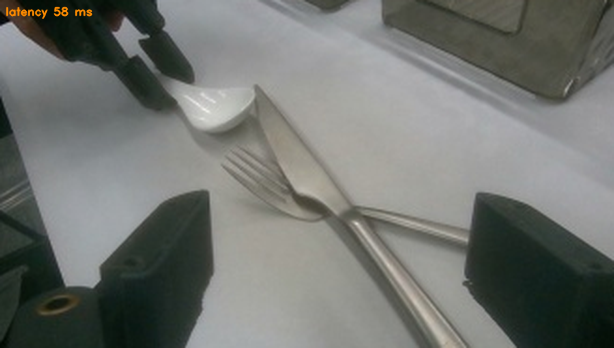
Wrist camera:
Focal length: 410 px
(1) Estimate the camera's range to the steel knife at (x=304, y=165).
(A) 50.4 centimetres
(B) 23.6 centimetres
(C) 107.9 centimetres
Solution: B
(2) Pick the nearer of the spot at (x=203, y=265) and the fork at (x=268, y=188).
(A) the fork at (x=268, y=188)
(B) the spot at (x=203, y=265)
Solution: B
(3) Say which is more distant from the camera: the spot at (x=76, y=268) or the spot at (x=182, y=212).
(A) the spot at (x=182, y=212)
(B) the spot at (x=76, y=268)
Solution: B
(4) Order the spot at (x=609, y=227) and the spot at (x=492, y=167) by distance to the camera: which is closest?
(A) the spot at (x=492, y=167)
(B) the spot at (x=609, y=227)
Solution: B
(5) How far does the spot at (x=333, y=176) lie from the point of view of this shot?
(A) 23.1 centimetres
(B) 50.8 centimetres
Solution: A
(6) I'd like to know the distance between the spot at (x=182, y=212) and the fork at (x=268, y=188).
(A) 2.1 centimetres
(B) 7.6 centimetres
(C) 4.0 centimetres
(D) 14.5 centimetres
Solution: D
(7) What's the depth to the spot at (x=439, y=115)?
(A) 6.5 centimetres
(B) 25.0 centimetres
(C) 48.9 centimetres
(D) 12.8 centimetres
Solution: B
